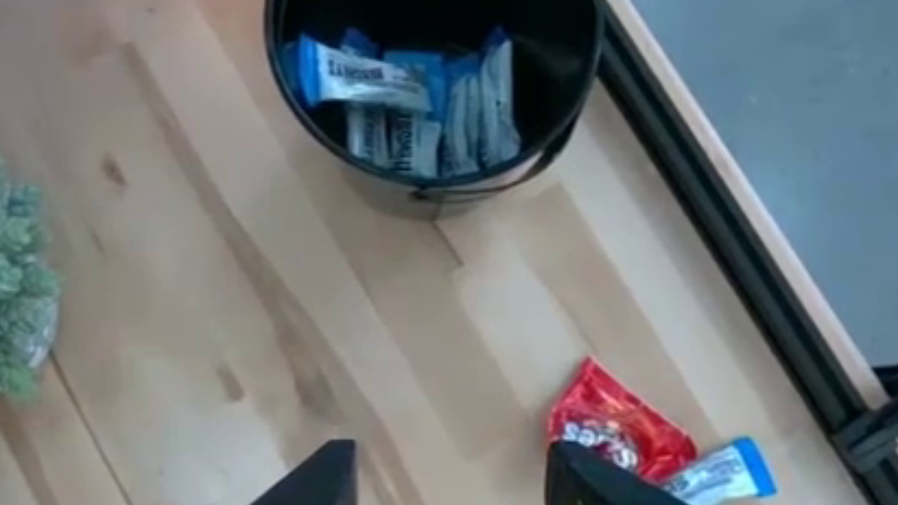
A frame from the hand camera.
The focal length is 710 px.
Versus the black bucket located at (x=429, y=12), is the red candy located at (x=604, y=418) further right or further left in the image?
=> right
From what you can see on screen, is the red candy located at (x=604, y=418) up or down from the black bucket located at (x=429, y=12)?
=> down
